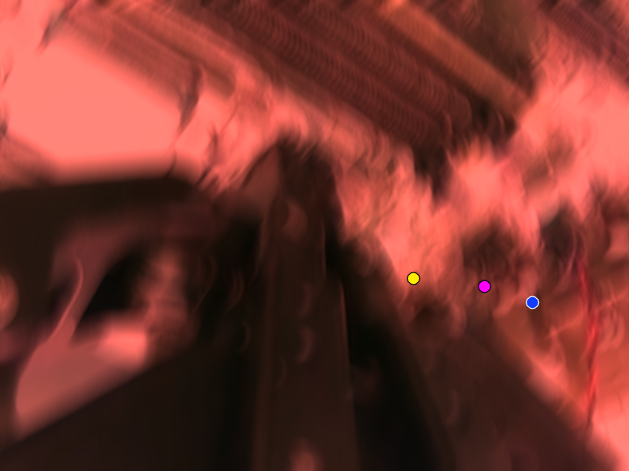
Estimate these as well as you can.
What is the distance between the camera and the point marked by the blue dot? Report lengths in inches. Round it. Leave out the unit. 8
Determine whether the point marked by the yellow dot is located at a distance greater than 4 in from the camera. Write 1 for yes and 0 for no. 1
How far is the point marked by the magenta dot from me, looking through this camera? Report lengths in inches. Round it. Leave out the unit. 8
